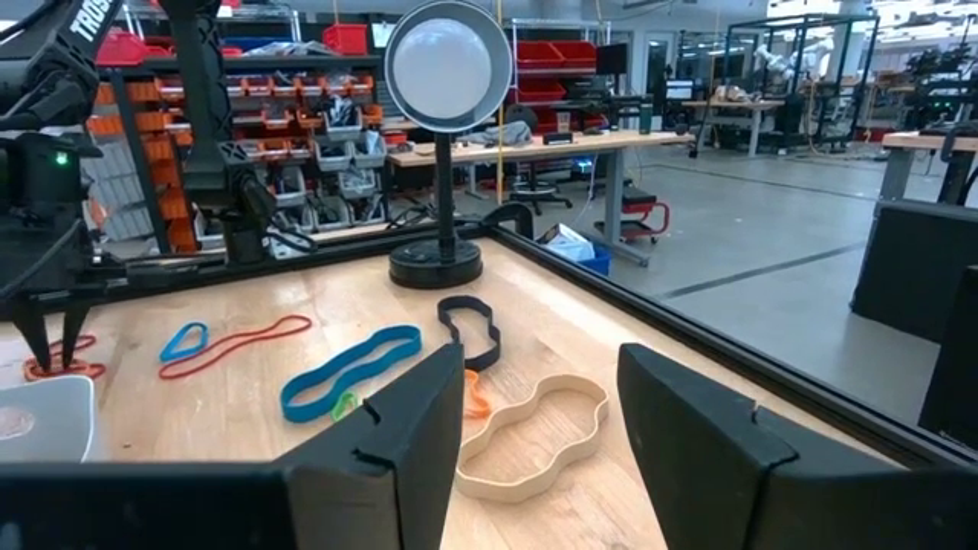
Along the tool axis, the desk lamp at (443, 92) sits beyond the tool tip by 42.6 centimetres.
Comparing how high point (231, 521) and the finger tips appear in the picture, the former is lower.
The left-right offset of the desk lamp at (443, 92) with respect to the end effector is 5.8 centimetres to the left.
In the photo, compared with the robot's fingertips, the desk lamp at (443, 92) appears higher.
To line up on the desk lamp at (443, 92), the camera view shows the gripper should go up.
